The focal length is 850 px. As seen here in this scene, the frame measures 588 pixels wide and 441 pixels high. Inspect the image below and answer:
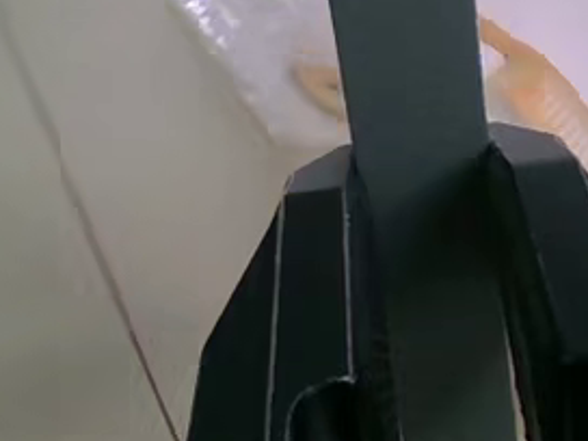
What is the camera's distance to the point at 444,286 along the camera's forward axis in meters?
0.09

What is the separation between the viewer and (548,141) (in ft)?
0.30

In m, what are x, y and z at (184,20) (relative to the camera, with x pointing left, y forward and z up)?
(0.068, 0.515, 0.124)

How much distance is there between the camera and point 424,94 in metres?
0.09

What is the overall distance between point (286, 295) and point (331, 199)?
17 millimetres

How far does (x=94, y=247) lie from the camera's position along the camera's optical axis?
1.117ft

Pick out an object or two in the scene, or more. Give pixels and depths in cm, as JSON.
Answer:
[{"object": "lid", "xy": [405, 165], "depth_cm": 9.0}]

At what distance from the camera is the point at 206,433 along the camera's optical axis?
65 mm

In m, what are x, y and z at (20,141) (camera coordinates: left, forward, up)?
(0.111, 0.344, 0.032)

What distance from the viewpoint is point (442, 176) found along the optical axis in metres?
0.09

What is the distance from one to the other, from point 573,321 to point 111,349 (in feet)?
0.88

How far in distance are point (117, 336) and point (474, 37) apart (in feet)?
0.84

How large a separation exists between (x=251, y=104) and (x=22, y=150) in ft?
0.60

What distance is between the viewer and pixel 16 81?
0.37m

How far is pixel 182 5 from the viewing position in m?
0.52
